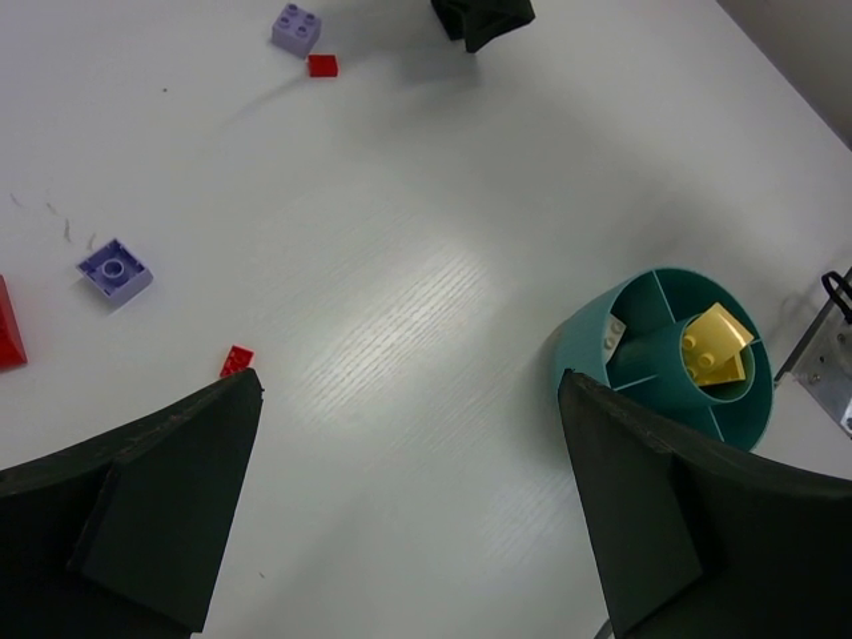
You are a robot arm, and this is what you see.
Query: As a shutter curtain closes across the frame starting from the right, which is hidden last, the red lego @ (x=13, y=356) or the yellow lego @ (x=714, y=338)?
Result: The red lego
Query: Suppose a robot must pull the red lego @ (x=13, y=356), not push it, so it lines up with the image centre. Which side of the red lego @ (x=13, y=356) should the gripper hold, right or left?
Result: Right
